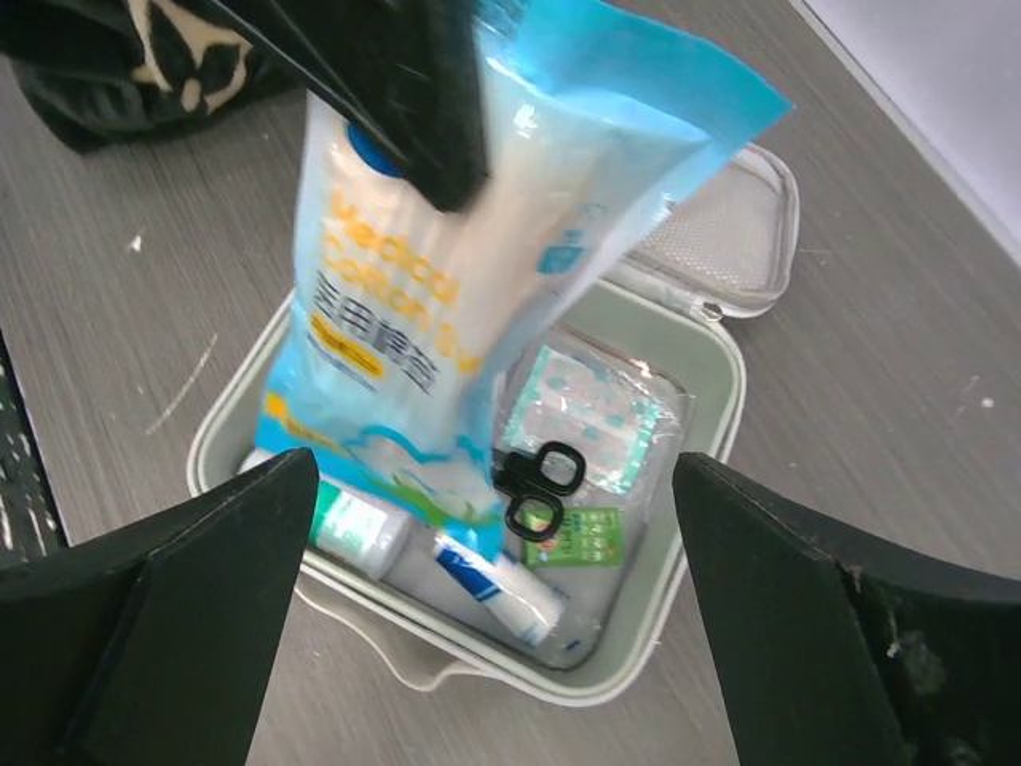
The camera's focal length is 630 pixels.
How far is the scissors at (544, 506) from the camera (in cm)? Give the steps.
Real span ≈ 5.2 cm
Edges: (537, 453), (549, 538)
Span in the image = √((549 − 537)² + (538 − 453)²) = 86 px
Depth = focal length × real span / span in the image = 630 × 5.2 / 86 = 38.1 cm
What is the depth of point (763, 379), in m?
0.446
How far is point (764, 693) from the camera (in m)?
0.100
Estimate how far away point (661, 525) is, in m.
0.362
